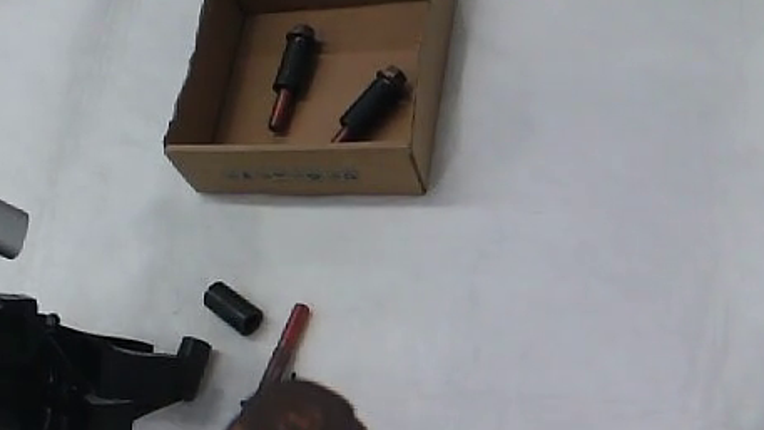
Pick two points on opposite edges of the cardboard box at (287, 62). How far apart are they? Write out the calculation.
Physical span ~ 16.1 cm
Endpoints: (191, 62), (445, 62)
Apparent span = 445 - 191 = 254 px
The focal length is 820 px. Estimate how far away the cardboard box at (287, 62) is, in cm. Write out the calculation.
Distance = focal length * physical span / apparent span = 820 * 16.1 / 254 = 52.0 cm
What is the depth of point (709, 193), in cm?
43.8
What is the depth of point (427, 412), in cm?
43.8
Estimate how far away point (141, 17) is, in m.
0.63
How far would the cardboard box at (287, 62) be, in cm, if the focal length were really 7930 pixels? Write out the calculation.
Distance = focal length * physical span / apparent span = 7930 * 16.1 / 254 = 502.6 cm
